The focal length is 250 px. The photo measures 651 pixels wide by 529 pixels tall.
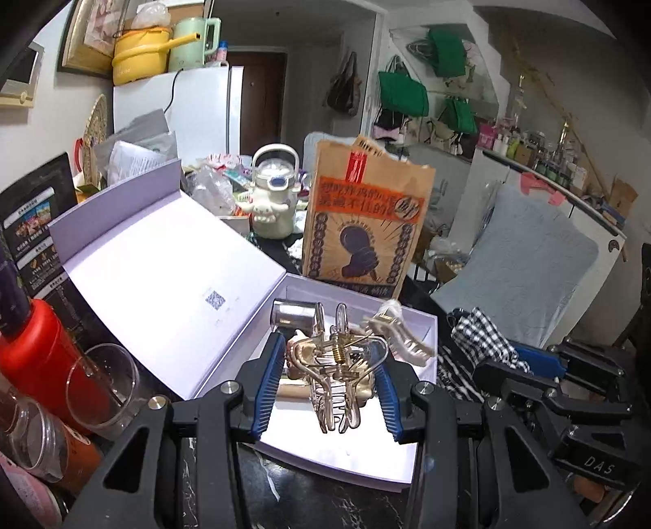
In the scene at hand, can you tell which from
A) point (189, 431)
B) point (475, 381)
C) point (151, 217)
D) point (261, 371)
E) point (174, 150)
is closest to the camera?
point (189, 431)

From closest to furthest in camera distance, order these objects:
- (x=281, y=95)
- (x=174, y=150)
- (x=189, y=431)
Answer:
(x=189, y=431) < (x=174, y=150) < (x=281, y=95)

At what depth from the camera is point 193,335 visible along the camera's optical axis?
22.7 centimetres

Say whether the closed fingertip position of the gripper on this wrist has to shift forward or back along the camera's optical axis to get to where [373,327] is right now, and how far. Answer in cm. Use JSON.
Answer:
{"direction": "forward", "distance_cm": 15.8}

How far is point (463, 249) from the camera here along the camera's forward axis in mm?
1593

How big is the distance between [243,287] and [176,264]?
0.293 feet

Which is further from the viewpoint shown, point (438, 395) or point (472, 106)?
point (472, 106)

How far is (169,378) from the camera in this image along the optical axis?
18.8 cm

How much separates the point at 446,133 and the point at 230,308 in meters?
2.527

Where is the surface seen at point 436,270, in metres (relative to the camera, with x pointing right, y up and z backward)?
(0.745, 0.033, -1.550)

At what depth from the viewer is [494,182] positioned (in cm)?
125.0

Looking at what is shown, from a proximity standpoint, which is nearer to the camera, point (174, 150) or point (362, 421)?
point (362, 421)

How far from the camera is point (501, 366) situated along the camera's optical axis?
0.331 feet

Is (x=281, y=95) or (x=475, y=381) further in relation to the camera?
(x=281, y=95)

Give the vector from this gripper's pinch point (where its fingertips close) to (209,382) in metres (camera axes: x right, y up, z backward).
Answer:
(-0.113, -0.070, -0.081)

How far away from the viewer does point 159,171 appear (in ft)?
0.886

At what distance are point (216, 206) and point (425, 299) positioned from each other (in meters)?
0.424

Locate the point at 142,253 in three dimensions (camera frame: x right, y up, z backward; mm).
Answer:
(-218, 26, -240)

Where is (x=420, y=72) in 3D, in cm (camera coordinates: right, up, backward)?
(83.2, 176.1, -151.0)

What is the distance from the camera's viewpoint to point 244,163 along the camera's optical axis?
0.773m

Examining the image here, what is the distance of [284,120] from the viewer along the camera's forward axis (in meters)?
3.241

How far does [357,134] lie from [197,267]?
6.605 ft

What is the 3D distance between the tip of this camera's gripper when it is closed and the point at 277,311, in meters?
0.113

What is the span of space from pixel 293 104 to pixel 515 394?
3691 millimetres

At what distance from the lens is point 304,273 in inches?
13.81

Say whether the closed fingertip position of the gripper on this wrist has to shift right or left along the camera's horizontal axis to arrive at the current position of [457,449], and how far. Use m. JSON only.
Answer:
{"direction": "right", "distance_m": 0.036}

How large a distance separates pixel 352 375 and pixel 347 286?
272 millimetres
